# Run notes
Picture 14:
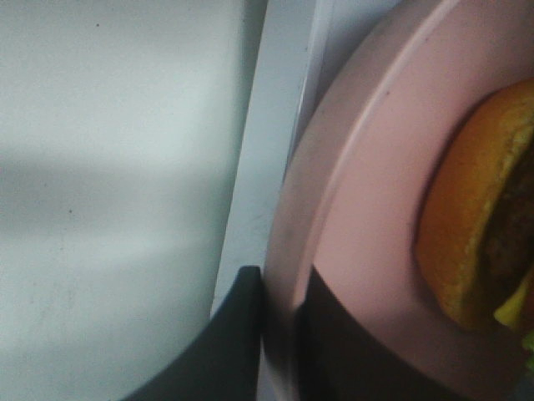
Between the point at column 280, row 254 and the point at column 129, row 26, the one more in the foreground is the point at column 280, row 254.
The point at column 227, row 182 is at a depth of 0.18m.
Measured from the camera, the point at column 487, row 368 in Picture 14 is 0.17m away.
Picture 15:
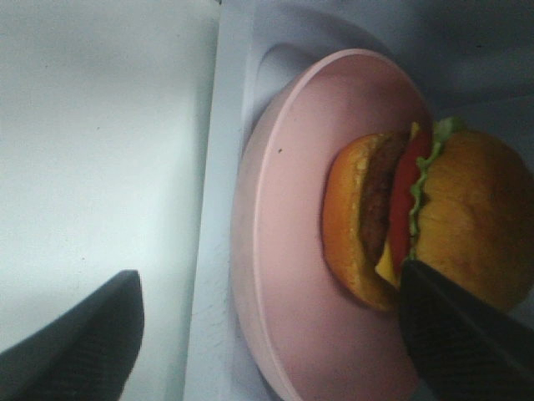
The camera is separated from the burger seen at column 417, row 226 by 0.21m.
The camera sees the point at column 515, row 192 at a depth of 0.21m.
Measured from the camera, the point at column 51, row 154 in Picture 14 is 0.14m away.
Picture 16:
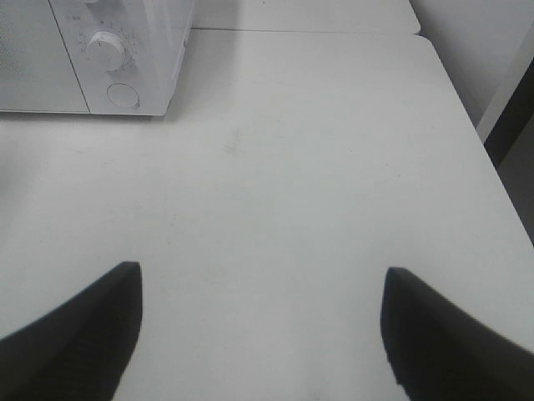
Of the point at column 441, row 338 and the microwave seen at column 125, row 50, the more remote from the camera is the microwave seen at column 125, row 50.
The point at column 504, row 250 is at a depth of 0.42m.
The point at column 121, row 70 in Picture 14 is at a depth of 0.15m.
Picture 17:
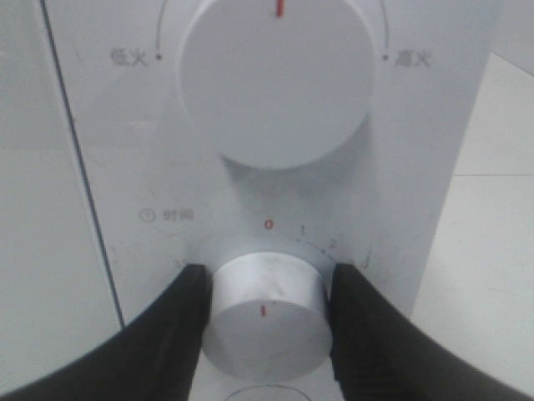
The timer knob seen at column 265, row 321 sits 0.11m from the camera.
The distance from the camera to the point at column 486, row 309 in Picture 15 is 0.10m.
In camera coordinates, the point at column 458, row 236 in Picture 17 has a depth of 0.33m.
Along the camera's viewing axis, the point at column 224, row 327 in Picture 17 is 0.11m out.
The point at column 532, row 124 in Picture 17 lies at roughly 0.51m from the camera.
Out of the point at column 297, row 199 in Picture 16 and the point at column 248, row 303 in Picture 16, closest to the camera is the point at column 248, row 303 in Picture 16.
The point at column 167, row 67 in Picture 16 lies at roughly 0.52m from the camera.
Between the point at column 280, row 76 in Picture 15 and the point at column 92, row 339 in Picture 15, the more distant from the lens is the point at column 280, row 76 in Picture 15.
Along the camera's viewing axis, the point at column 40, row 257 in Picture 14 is 0.14m out.
